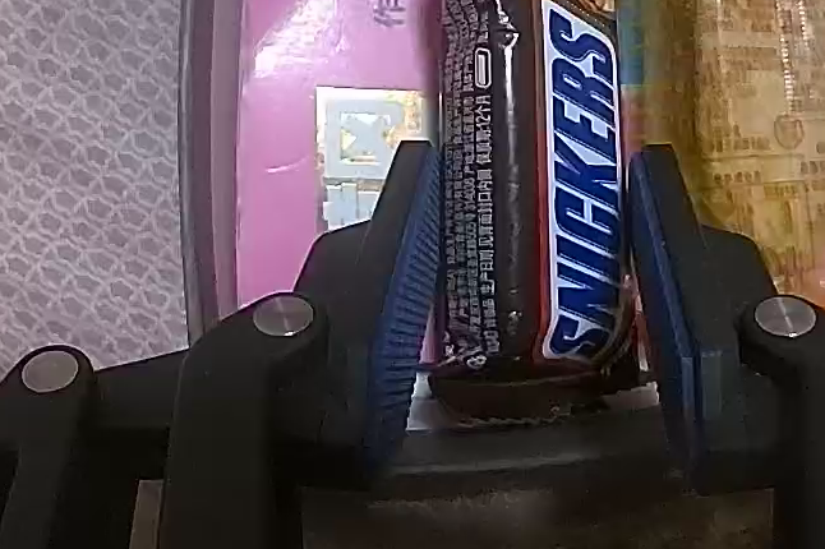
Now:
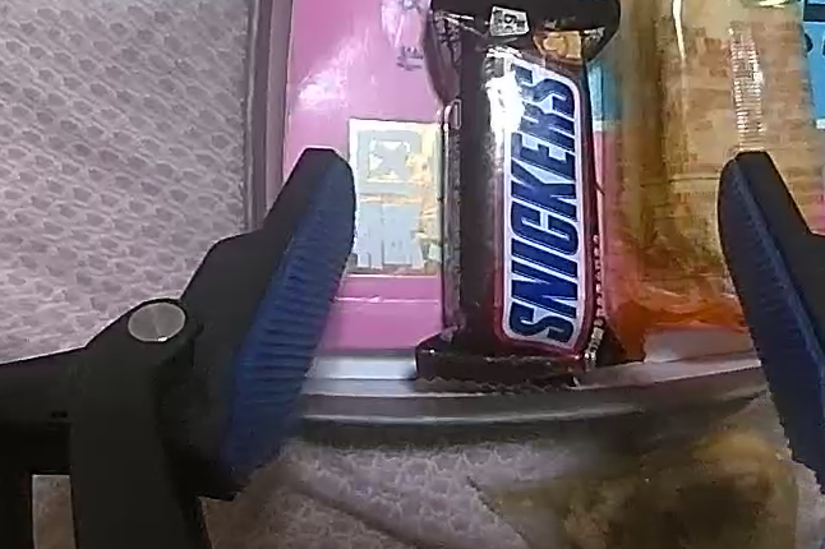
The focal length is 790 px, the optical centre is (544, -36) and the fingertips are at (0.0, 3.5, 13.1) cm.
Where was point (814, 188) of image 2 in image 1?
out of view
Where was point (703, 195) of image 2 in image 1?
[744, 178]
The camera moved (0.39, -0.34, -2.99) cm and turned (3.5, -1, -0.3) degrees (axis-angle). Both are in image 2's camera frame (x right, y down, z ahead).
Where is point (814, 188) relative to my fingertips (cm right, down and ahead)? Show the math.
In image 1: out of view, so can't triangulate
Depth by eye ≈ 15.7 cm
Right of the camera ≈ 5.7 cm
Down from the camera ≈ 4.8 cm
From the fingertips = (right, down, depth) − fingertips = (5.7, 4.8, 15.7) − (0.0, 3.5, 13.1) = (5.7, 1.3, 2.6) cm
Between the fingers? no
